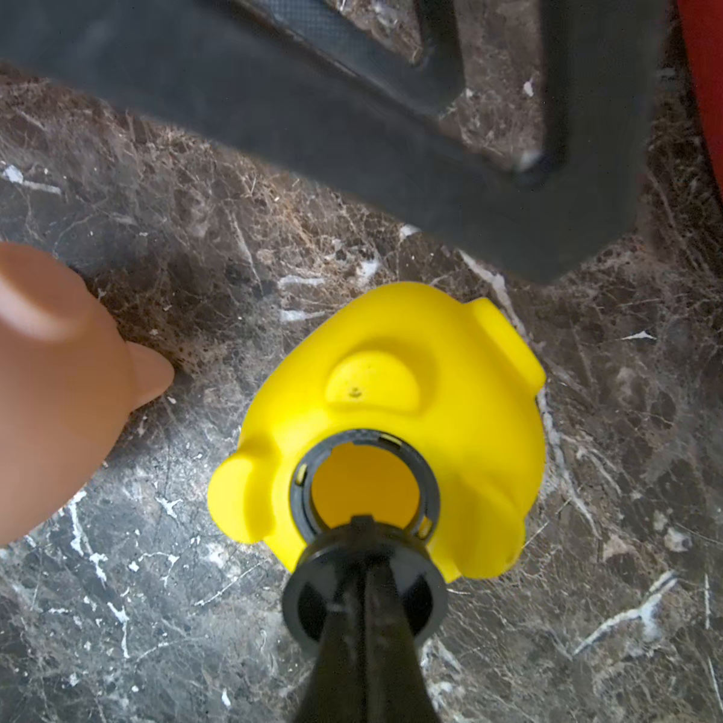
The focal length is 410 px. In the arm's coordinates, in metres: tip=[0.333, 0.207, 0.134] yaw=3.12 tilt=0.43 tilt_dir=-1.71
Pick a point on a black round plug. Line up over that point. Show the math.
Black round plug: at (308, 600)
Going straight down, the gripper lands at: (360, 524)
Error right in the picture: about -0.013 m
Error up in the picture: about 0.000 m
Picture right, in the arm's axes = (cos(yaw), sin(yaw)) = (cos(3.12), sin(3.12)) = (-1.000, 0.022)
Picture up, in the arm's axes = (-sin(yaw), cos(yaw)) = (-0.022, -1.000)
Move = error right * picture right + error up * picture up = -0.013 * (-1.000, 0.022) + 0.000 * (-0.022, -1.000) = (0.013, 0.000) m
Goal = tip + move = (0.333, 0.207) + (0.013, 0.000) = (0.346, 0.207) m
Length of the move = sqrt(0.013^2 + 0.000^2) = 0.013 m
Lined up to begin with (within 0.02 m)? 0.013 < 0.02, so yes
